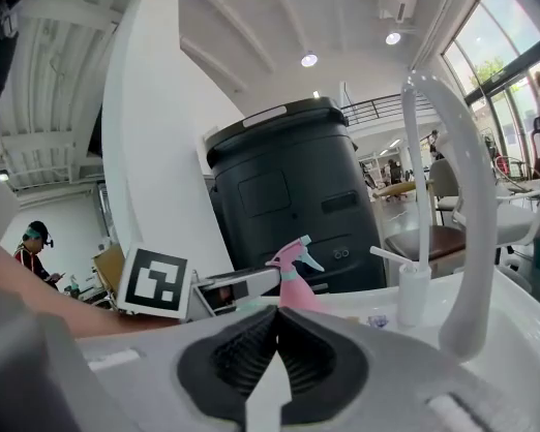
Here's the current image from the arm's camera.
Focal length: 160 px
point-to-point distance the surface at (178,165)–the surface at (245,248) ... 0.349 m
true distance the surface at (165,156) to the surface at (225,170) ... 0.205 m
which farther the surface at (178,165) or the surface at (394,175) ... the surface at (394,175)
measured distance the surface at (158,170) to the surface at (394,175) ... 5.720 m
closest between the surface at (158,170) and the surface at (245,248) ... the surface at (158,170)
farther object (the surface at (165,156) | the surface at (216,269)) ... the surface at (216,269)
